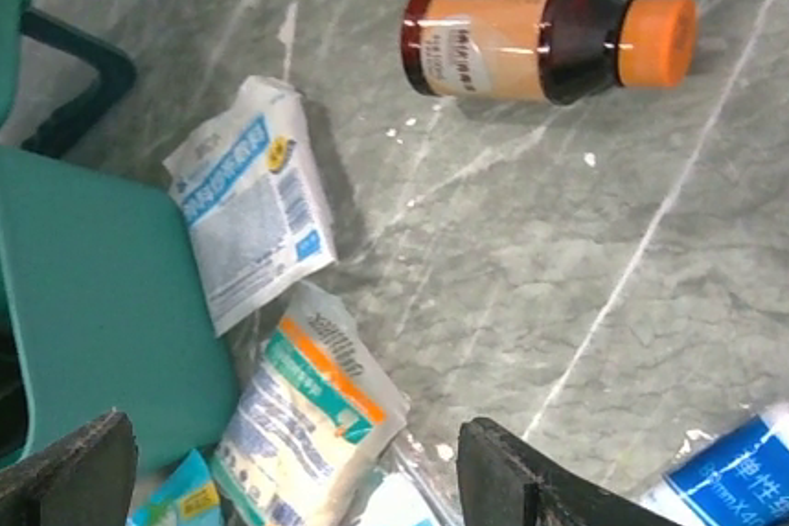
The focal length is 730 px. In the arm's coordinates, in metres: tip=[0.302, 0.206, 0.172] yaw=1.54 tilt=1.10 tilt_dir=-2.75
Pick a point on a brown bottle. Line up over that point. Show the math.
Brown bottle: at (560, 39)
Where the gripper would land: (580, 408)
Gap right in the picture ~ 0.011 m (as if seen from straight overhead; perspective puts the point's pixel left of the landing spot)
Gap up in the picture ~ 0.124 m
Picture right, in the arm's axes = (cos(yaw), sin(yaw)) = (cos(1.54), sin(1.54)) = (0.031, 1.000)
Picture up, in the arm's axes = (-sin(yaw), cos(yaw)) = (-1.000, 0.031)
Move = gap right * picture right + gap up * picture up = 0.011 * (0.031, 1.000) + 0.124 * (-1.000, 0.031) = (-0.124, 0.015) m
Target = tip + move = (0.302, 0.206) + (-0.124, 0.015) = (0.178, 0.221) m
Length of the move = sqrt((-0.124)**2 + 0.015**2) = 0.125 m
Lined up before the move (within 0.02 m)? 0.125 >= 0.02, so no
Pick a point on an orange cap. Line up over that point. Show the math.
Orange cap: at (659, 34)
Where the gripper would land: (580, 408)
Gap right in the picture ~ 0.041 m
Gap up in the picture ~ 0.120 m
Picture right, in the arm's axes = (cos(yaw), sin(yaw)) = (cos(1.54), sin(1.54)) = (0.031, 1.000)
Picture up, in the arm's axes = (-sin(yaw), cos(yaw)) = (-1.000, 0.031)
Move = gap right * picture right + gap up * picture up = 0.041 * (0.031, 1.000) + 0.120 * (-1.000, 0.031) = (-0.119, 0.045) m
Target = tip + move = (0.302, 0.206) + (-0.119, 0.045) = (0.183, 0.251) m
Length of the move = sqrt((-0.119)**2 + 0.045**2) = 0.127 m
Lined up before the move (within 0.02 m)? 0.127 >= 0.02, so no
